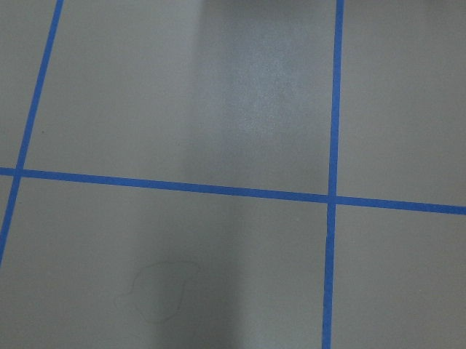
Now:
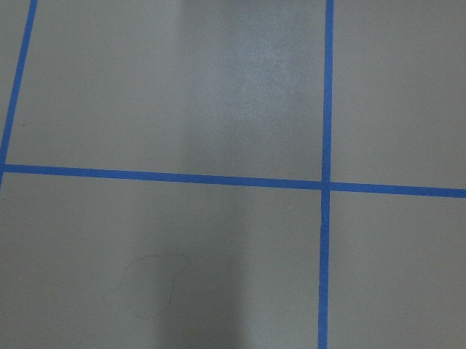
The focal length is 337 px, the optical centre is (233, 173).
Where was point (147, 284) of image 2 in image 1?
[157, 289]
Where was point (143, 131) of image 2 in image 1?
[158, 142]
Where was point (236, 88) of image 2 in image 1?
[247, 103]
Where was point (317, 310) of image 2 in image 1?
[321, 319]
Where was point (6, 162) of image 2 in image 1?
[25, 167]
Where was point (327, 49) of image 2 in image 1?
[335, 69]
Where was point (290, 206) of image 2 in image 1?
[297, 218]
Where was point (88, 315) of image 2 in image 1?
[98, 318]
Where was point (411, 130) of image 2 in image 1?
[414, 149]
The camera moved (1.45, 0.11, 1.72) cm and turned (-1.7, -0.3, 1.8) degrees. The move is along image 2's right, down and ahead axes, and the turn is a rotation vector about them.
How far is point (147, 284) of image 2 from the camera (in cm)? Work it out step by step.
In image 1: (157, 289)
Lens distortion: small
With the camera's turn undone = (157, 289) rotated by (1.7, 0.3, -1.8) degrees = (163, 280)
Disparity in x = 163 - 147 = 16 px
Pixels from centre = 163 - 233 = -70 px
Depth = (focal length × move right - pixels from centre × move ahead) / disparity = (337 × 1.45 - (-70) × 1.72) / 16 = (488.65 - (-120.4)) / 16 = 609.05 / 16 = 38.1 cm
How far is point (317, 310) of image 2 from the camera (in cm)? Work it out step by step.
In image 1: (321, 319)
Lens distortion: small
With the camera's turn undone = (321, 319) rotated by (1.7, 0.3, -1.8) degrees = (326, 305)
Disparity in x = 326 - 317 = 9 px, too small to triangulate
Depth by eye ≈ 37.0 cm
